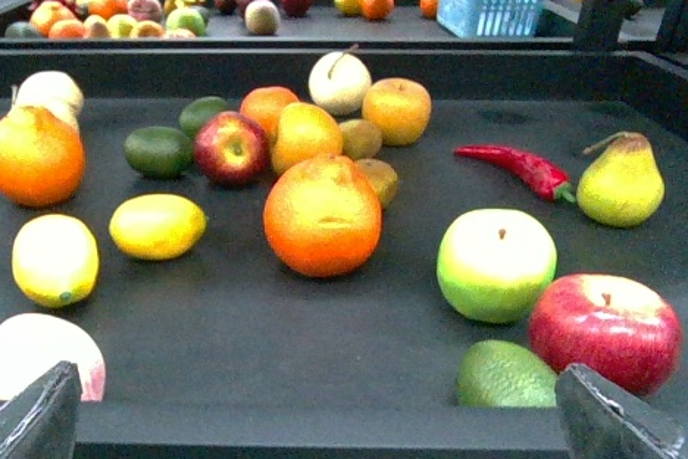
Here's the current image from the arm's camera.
From the lens, the pear is about 55.0 cm away.
The physical width of the green apple comes out to 8.3 cm.
The photo places the green apple at a depth of 40.8 cm.
